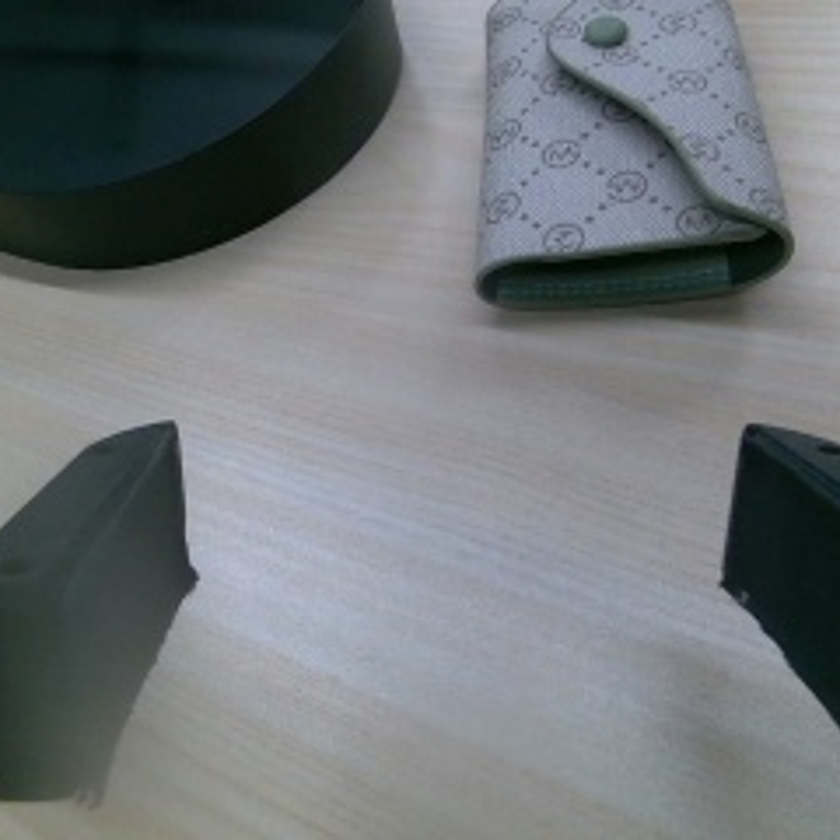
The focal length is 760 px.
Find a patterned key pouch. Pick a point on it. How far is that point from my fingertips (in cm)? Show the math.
Where the fingertips would meet: at (447, 463), depth ≈ 11.2 cm
Patterned key pouch: at (624, 148), depth ≈ 16.7 cm
Ahead = object depth - fingertip depth = 16.7 - 11.2 = 5.5 cm
Right of the fingertips ≈ 4.4 cm
Down from the fingertips ≈ -6.6 cm
Total distance = √(ahead² + right² + down²) = √(5.5² + 4.4² + (-6.6)²) = 9.7 cm
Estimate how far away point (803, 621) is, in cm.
8.4
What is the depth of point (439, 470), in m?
0.160
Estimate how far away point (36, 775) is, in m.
0.067
